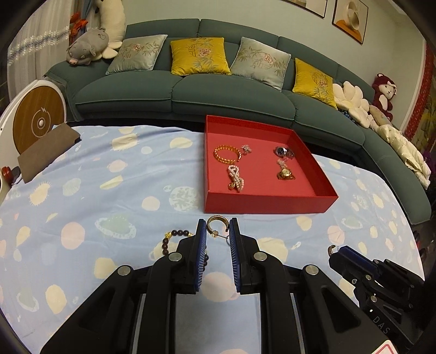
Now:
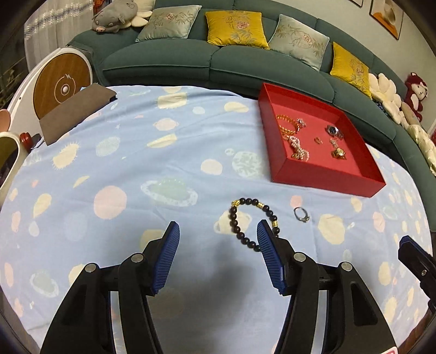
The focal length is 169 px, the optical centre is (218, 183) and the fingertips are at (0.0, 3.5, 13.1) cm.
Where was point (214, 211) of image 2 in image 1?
[149, 242]
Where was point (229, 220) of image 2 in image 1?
[162, 250]
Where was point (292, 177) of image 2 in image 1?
[224, 207]
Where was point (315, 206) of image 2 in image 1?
[251, 231]
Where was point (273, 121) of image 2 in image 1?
[207, 155]
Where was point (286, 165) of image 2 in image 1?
[210, 198]
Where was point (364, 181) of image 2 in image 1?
[310, 199]
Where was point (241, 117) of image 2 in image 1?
[183, 153]
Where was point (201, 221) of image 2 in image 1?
[139, 251]
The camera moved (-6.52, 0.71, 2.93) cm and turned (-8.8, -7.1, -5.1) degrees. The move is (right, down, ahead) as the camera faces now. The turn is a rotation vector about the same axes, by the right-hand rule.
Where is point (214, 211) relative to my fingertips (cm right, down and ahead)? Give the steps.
Match in image 1: (149, 242)
Lens distortion: too large to triangulate
Estimated depth: about 19.1 cm
Right of the camera = (x - centre x) * depth / focal length = (214 - 218) * 19.1 / 169 = -0.5 cm
Down from the camera = (y - centre y) * depth / focal length = (211 - 183) * 19.1 / 169 = 3.2 cm
From the fingertips = (right, down, depth) - fingertips = (-0.5, 3.2, 19.1) - (0.0, 3.5, 13.1) = (-0.5, -0.3, 6.0) cm
If I closed now, would that point be between the fingertips? no
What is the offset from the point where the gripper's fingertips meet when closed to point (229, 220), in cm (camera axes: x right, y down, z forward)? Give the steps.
Match in image 1: (162, 250)
Lens distortion: too large to triangulate
Estimated depth: about 18.7 cm
Right of the camera: about 1.2 cm
Down from the camera: about 4.3 cm
From the fingertips = (right, down, depth) - fingertips = (1.2, 4.3, 18.7) - (0.0, 3.5, 13.1) = (1.2, 0.8, 5.6) cm
If I closed now, would that point be between the fingertips? no
